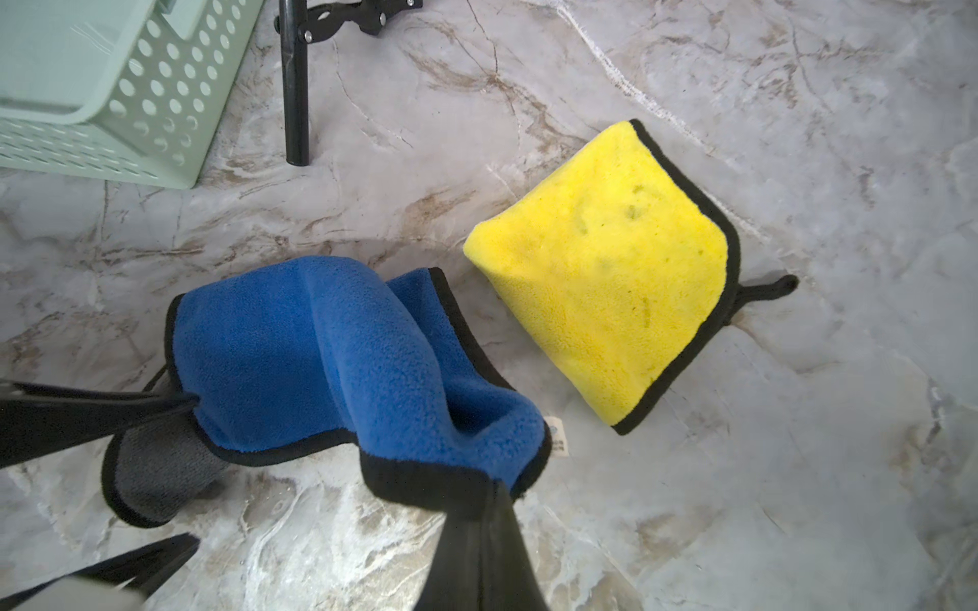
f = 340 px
I'm curious how wide the yellow cloth is. Round it.
Answer: 6 inches
What is the distance between the camera and the blue fleece dishcloth? Round it.
Answer: 7 inches
